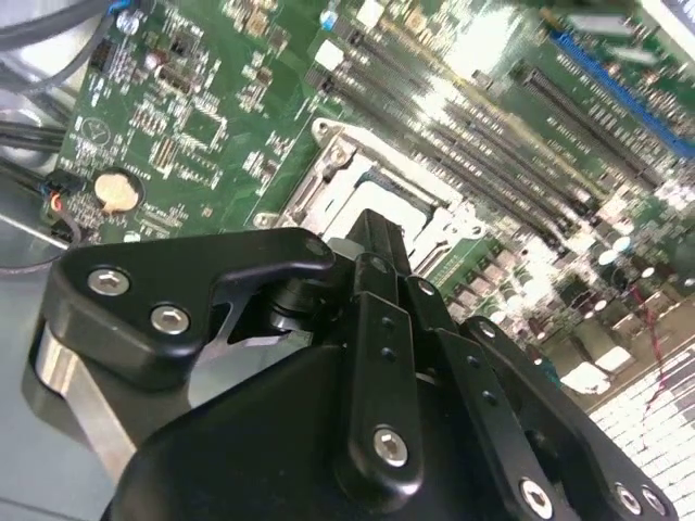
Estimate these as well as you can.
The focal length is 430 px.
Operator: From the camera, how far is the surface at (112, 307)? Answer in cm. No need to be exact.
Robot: Estimated at 7 cm.
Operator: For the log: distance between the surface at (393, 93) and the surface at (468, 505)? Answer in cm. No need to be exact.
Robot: roughly 16 cm
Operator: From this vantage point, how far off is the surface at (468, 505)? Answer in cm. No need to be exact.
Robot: I'd say 7 cm.
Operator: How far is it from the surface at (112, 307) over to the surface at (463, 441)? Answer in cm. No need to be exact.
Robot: About 6 cm, straight-line.
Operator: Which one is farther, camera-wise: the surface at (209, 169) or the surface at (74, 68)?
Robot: I'd go with the surface at (209, 169).
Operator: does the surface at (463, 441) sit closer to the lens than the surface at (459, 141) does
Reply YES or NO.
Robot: YES
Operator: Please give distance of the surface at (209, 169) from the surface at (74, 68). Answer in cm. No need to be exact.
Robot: Somewhere around 7 cm.
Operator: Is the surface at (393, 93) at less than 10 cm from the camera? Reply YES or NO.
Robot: NO
